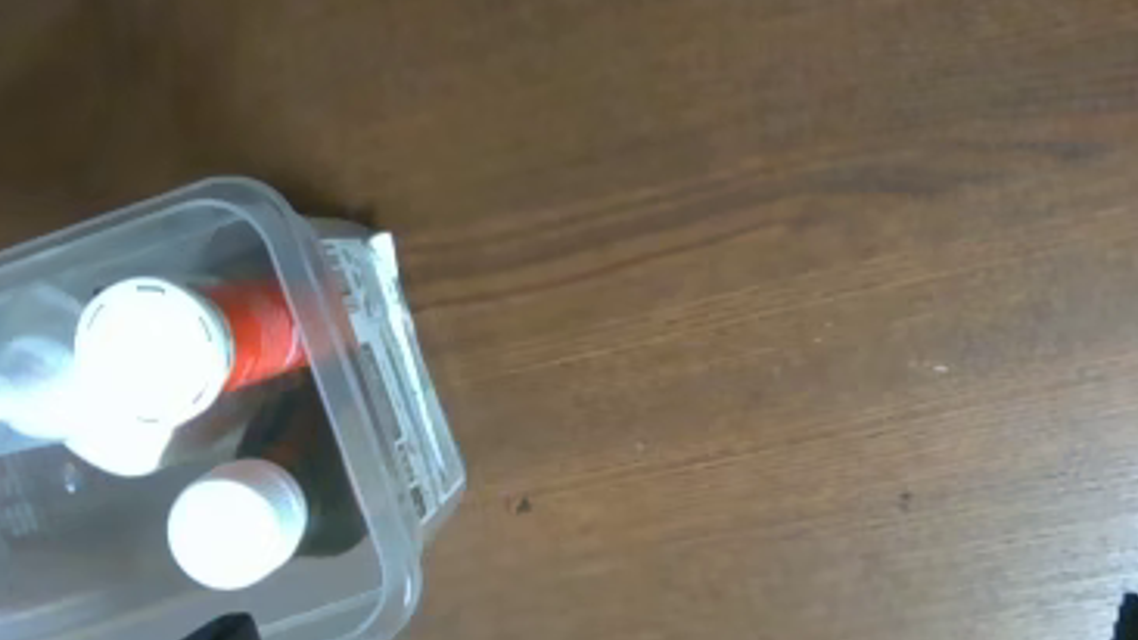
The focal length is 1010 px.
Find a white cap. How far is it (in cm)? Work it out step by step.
Pixel: (240, 507)
Edge pixels: (179, 564), (298, 484)
Size in the image = √((298 − 179)² + (564 − 484)²) = 143 px
True size ≈ 3.5 cm
Distance = focal length × true size / size in the image = 1010 × 3.5 / 143 = 24.7 cm
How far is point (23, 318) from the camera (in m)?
0.258
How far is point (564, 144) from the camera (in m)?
0.353
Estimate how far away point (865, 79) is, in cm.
34.1
